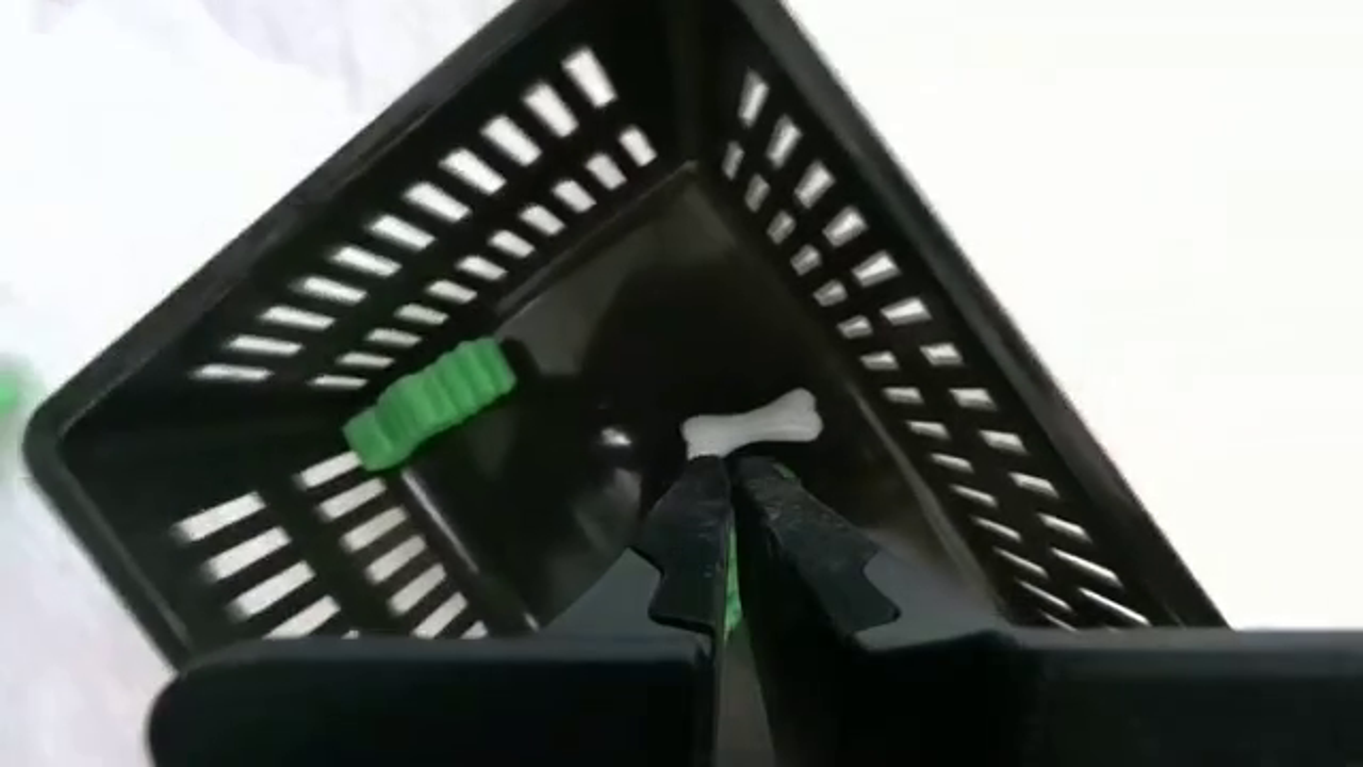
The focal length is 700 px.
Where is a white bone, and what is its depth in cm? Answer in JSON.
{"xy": [789, 422], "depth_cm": 12.8}
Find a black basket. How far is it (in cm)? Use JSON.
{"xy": [622, 201], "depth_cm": 12.6}
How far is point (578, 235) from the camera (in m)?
0.128
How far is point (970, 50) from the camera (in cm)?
12.7
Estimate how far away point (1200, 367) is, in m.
0.127
